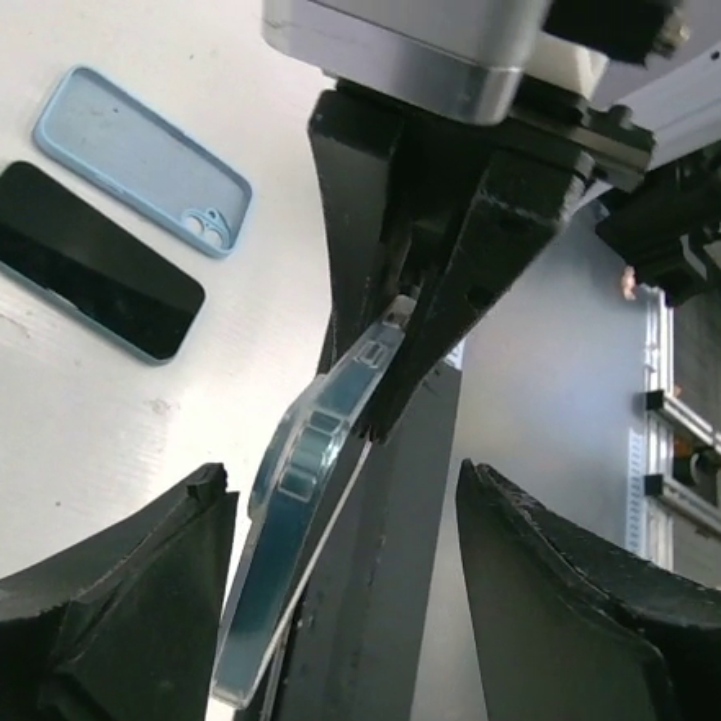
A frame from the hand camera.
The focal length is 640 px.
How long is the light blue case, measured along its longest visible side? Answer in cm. ~15cm.
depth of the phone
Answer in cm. ~39cm.
